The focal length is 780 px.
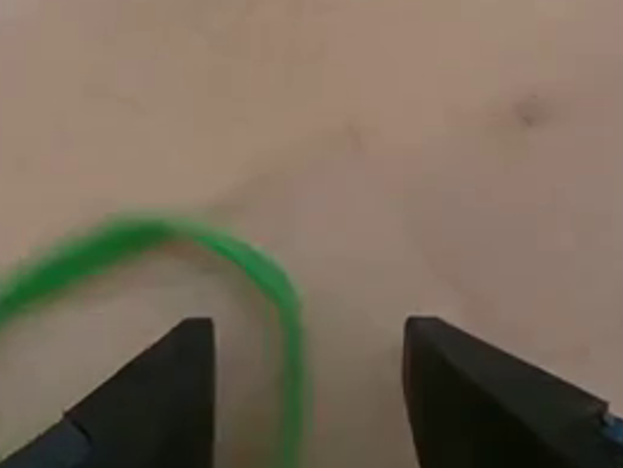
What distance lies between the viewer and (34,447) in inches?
2.61

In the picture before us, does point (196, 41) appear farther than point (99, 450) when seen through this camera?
Yes

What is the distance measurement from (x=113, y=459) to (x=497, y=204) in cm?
8.3

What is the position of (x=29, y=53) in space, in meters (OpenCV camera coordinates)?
(-0.048, -0.031, 0.128)

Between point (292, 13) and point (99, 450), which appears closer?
point (99, 450)

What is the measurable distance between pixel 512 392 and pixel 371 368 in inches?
1.52

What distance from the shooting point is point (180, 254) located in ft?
0.40

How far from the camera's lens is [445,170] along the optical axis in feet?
0.42

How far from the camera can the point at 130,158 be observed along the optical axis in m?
0.12

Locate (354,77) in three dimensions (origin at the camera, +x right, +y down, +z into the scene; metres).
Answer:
(0.007, -0.027, 0.132)

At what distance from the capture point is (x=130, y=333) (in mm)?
117

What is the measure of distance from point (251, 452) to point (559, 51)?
0.279 ft

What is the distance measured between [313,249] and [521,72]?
4.8cm

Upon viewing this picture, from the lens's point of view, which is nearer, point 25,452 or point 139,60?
point 25,452

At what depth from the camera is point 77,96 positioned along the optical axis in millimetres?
127

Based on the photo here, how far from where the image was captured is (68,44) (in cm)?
12.9

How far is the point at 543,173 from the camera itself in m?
0.13
